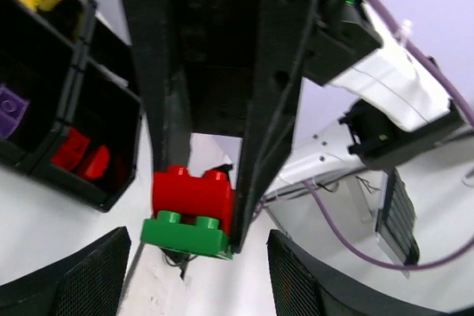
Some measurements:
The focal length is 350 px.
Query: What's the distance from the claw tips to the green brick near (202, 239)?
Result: 1.9 cm
